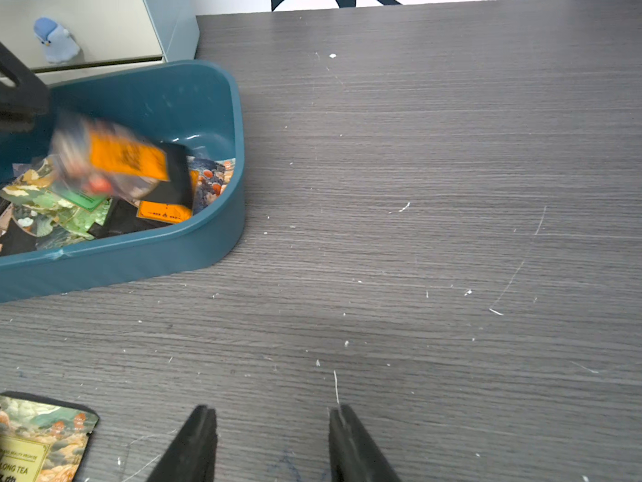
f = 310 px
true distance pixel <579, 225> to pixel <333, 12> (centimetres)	37
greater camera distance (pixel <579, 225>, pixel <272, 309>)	pixel <579, 225>
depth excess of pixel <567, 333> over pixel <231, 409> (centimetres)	3
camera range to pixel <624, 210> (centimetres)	25
